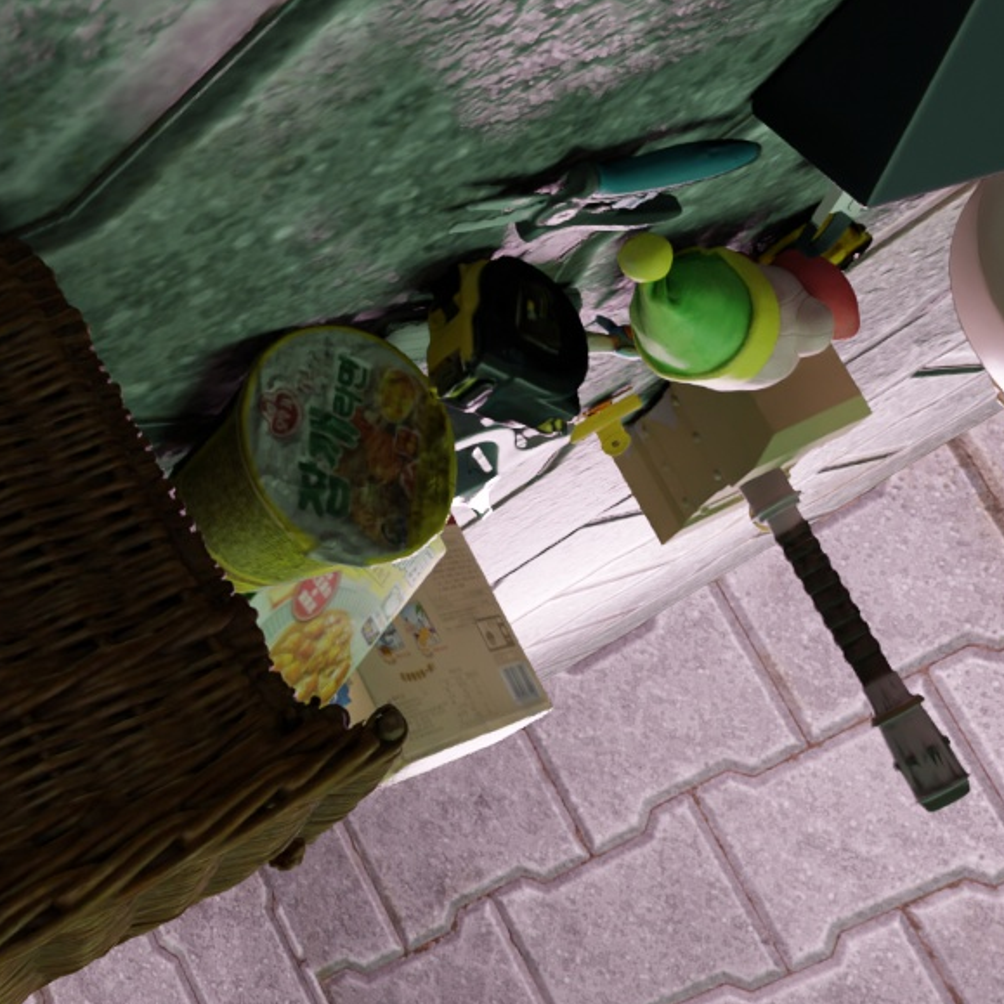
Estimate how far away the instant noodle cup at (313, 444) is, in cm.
65.3
